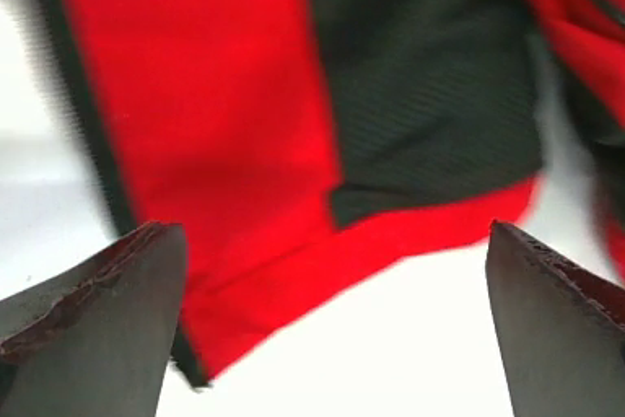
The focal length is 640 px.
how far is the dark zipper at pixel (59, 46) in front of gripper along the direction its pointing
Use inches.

1.3 inches

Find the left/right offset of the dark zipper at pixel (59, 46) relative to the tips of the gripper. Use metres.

0.064 metres to the left

